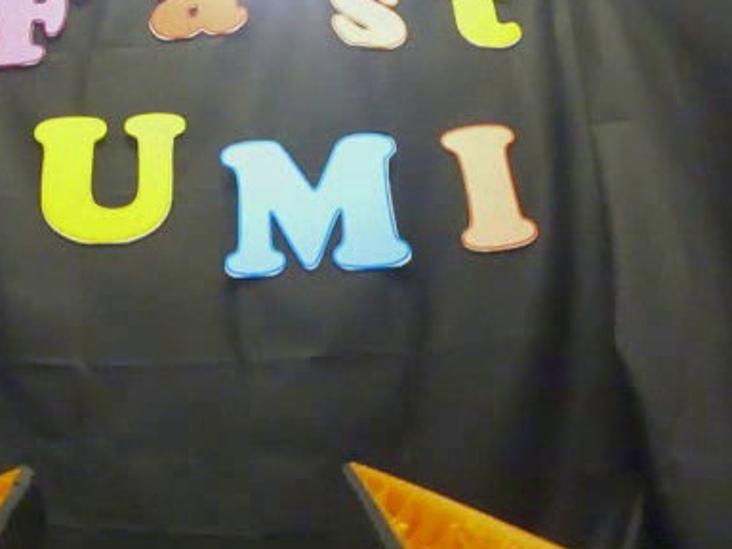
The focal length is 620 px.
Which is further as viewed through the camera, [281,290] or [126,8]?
[126,8]

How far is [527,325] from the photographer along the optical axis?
1.177 metres

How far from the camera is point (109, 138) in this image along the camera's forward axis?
1194mm

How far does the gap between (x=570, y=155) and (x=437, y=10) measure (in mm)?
526

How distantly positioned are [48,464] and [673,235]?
1.229 m

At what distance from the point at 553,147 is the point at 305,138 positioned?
542 mm

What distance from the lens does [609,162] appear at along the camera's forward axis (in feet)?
3.995

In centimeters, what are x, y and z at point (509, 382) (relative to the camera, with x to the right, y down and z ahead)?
(27.7, 23.1, 114.3)

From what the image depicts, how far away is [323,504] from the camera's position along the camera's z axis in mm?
1047

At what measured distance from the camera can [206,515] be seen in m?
1.019

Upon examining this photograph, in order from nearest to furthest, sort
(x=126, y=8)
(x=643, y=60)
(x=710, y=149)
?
(x=710, y=149) < (x=643, y=60) < (x=126, y=8)

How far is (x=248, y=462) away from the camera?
1.049 meters

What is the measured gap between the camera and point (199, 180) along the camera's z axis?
1.184 metres

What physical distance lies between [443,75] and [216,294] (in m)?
0.748

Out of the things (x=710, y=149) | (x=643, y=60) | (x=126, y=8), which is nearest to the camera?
(x=710, y=149)

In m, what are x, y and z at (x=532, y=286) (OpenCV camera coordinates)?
(0.330, 0.033, 1.199)

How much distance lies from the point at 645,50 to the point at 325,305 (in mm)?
887

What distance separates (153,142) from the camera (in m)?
1.203

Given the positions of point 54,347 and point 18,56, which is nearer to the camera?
point 54,347

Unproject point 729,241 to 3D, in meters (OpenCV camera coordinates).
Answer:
(0.618, -0.042, 0.918)

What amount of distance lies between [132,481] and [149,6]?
1227 millimetres

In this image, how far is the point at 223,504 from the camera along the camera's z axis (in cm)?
102.8

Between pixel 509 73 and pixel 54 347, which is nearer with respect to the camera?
pixel 54 347
